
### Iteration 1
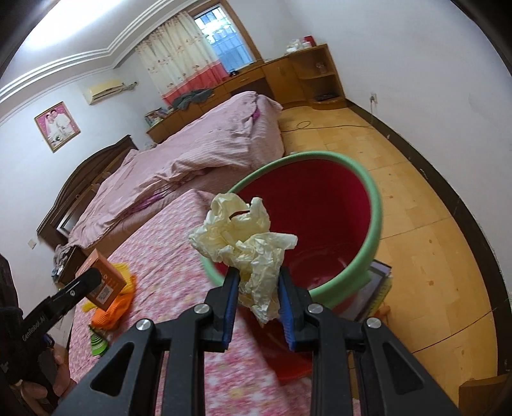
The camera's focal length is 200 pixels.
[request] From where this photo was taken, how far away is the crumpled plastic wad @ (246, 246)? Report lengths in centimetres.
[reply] 11.2 cm
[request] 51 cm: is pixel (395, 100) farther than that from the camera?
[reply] yes
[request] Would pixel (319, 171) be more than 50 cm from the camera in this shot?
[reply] no

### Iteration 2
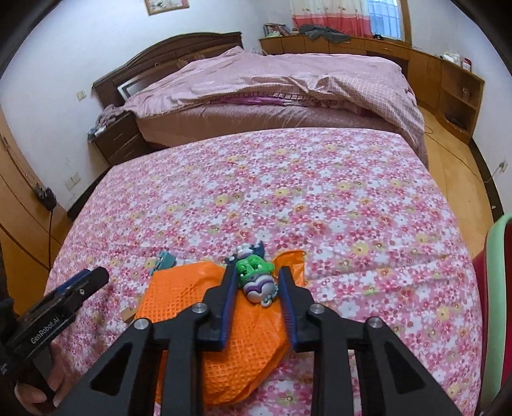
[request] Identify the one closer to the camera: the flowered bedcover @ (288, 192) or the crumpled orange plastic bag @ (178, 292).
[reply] the crumpled orange plastic bag
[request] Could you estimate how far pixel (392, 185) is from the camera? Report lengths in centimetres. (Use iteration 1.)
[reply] 88.3 cm

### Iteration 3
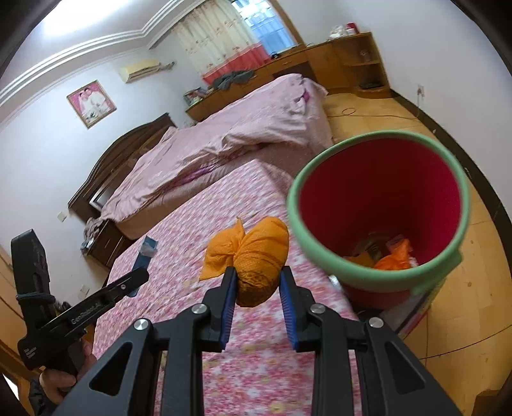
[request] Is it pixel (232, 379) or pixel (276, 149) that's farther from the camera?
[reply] pixel (276, 149)
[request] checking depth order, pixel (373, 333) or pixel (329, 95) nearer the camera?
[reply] pixel (373, 333)
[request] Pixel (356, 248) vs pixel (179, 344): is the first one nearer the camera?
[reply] no
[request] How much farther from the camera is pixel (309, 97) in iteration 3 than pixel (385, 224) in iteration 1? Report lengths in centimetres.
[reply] 27.1 cm
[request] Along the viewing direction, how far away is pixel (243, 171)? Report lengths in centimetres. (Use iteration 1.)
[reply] 74.0 cm
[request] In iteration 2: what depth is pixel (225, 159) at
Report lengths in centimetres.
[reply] 23.9 cm
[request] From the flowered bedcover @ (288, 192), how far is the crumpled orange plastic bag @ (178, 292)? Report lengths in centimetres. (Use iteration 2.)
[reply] 12.9 cm
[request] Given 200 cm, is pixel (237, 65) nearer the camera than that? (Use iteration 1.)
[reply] no
